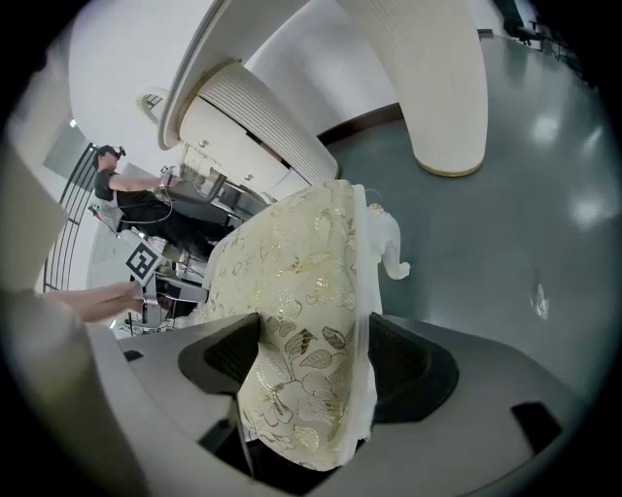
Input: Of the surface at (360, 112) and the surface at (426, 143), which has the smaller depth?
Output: The surface at (426, 143)
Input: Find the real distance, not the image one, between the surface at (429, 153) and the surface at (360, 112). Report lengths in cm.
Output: Approximately 55.4 centimetres
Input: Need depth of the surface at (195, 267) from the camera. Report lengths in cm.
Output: Approximately 179.3 centimetres
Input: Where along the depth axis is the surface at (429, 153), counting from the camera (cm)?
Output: Approximately 36.5 centimetres
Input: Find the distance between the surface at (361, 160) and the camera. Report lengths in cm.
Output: Approximately 67.8 centimetres
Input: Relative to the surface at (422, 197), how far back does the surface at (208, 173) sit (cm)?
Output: Approximately 45.3 centimetres
